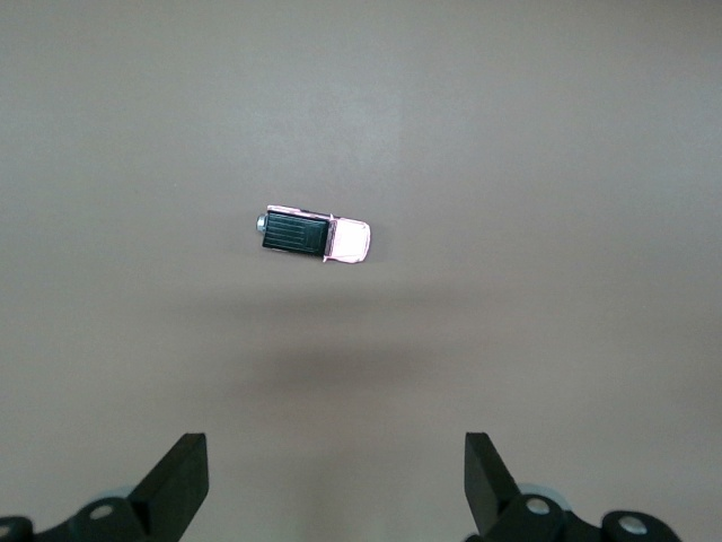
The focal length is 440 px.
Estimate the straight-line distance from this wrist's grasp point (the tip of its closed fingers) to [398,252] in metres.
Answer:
0.399

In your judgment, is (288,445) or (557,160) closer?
(557,160)

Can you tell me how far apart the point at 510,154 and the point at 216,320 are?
0.420 m

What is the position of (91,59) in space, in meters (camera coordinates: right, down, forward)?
(-0.309, -0.245, 0.491)

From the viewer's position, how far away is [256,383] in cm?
56.9

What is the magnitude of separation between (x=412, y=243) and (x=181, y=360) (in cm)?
33.1

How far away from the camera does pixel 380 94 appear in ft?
1.687

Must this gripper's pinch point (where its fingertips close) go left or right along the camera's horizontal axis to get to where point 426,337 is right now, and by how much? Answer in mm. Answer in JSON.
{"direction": "right", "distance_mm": 92}

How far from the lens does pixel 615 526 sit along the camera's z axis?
0.311ft

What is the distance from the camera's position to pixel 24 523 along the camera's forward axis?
0.100 metres

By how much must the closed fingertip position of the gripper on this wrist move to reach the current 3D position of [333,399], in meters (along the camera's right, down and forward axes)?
(-0.031, 0.101, 0.414)

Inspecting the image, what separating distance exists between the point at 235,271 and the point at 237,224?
0.193 feet

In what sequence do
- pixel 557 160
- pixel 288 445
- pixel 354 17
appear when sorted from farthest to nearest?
pixel 288 445
pixel 557 160
pixel 354 17

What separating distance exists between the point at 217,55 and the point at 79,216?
251 millimetres

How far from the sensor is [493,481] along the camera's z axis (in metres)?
0.117

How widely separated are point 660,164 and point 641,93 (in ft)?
0.299

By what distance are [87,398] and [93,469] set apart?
101 mm

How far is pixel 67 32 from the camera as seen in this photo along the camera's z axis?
1.590 ft

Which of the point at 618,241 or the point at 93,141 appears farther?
the point at 618,241

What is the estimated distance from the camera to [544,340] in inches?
22.80

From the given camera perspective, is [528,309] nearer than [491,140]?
No

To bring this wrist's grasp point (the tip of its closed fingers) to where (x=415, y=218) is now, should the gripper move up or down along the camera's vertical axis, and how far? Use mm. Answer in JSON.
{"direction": "up", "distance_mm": 133}

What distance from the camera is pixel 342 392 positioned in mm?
577

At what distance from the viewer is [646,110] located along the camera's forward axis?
0.534 metres

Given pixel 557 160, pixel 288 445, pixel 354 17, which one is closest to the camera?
pixel 354 17

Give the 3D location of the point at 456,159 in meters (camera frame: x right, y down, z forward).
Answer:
(0.112, -0.141, 0.532)

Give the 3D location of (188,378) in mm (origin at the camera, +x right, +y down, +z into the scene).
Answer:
(-227, 133, 563)
